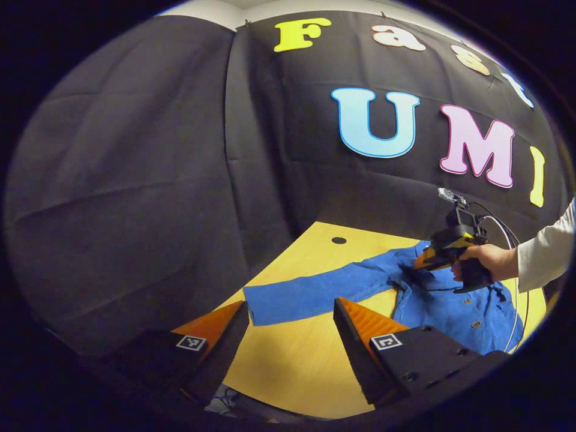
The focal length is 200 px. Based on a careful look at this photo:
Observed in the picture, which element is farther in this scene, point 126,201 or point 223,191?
point 223,191

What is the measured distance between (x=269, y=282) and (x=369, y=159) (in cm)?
57.9

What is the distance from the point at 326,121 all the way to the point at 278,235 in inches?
25.41

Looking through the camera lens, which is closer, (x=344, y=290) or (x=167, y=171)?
(x=344, y=290)

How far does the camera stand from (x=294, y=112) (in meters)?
0.668

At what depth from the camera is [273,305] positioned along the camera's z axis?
1.237 feet

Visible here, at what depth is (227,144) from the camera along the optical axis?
73.5 centimetres

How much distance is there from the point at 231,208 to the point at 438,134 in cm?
90.3

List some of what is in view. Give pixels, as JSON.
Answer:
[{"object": "yellow table", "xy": [290, 371]}, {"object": "blue buttoned jacket", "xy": [446, 312]}]

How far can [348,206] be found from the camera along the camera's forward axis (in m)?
0.756

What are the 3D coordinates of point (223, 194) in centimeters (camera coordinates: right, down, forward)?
(-27.3, -10.6, 77.6)

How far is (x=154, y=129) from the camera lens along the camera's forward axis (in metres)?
0.501

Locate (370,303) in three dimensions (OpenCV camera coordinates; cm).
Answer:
(18.6, 22.2, 36.2)

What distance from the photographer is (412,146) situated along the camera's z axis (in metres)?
0.536

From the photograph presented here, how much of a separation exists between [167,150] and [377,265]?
32.49 inches

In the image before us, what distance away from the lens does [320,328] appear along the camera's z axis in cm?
30.8

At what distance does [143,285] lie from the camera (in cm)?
53.8

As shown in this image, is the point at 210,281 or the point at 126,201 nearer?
the point at 126,201
